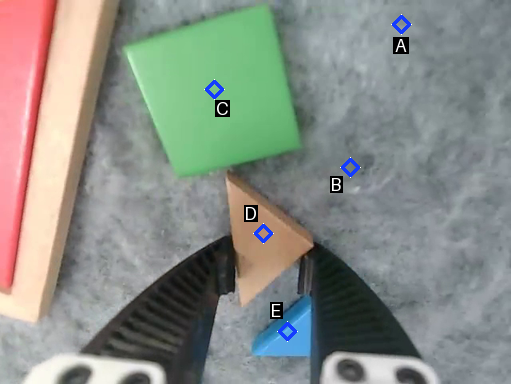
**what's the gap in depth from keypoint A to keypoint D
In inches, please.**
About 1 inch.

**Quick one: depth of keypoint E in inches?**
I'd estimate 5 inches.

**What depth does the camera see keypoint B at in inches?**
Looks like 4 inches.

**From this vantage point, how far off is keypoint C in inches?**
4 inches from the camera.

